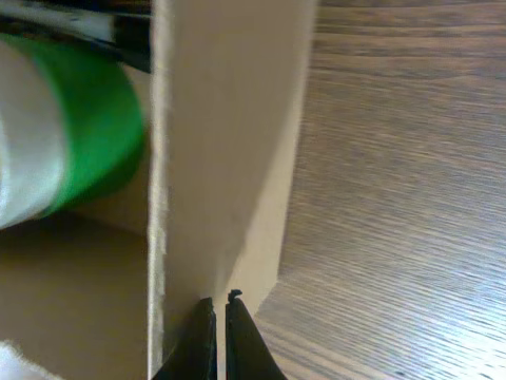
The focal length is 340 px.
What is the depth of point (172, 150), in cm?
7.8
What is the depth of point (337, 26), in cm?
13.9
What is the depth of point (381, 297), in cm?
15.6
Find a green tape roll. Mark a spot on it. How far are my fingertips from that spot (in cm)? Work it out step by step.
Where the fingertips would meet: at (221, 314), depth ≈ 9.5 cm
Green tape roll: at (85, 78), depth ≈ 16.2 cm
Forward = object depth - fingertip depth = 16.2 - 9.5 = 6.7 cm
Right of the fingertips ≈ -6.5 cm
Down from the fingertips ≈ -8.7 cm
Distance = sqrt(forward^2 + right^2 + down^2) = sqrt(6.7^2 + (-6.5)^2 + (-8.7)^2) = 12.8 cm
